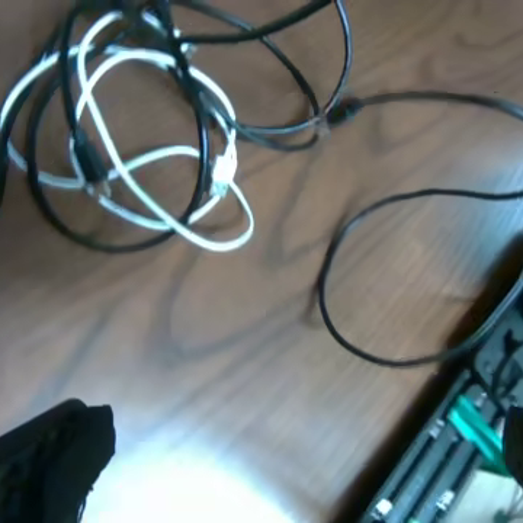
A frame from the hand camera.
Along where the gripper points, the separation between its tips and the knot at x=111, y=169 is 210 millimetres.
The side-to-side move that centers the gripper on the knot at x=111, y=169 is 121 millimetres to the left.
